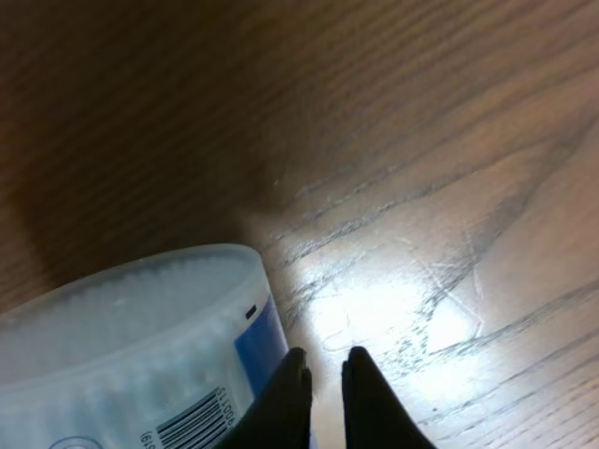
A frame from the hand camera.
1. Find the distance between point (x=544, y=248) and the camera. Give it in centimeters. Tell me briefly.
Point (x=544, y=248) sits 14.4 centimeters from the camera.
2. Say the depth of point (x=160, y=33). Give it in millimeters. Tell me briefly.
In this image, the depth of point (x=160, y=33) is roughly 124 millimeters.
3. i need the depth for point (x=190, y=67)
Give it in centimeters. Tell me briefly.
Relative to the camera, point (x=190, y=67) sits at a depth of 12.7 centimeters.
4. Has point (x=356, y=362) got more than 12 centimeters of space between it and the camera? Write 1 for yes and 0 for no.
0
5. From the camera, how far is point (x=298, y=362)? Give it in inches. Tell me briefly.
The range from the camera to point (x=298, y=362) is 3.3 inches.
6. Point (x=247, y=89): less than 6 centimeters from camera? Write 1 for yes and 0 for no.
0
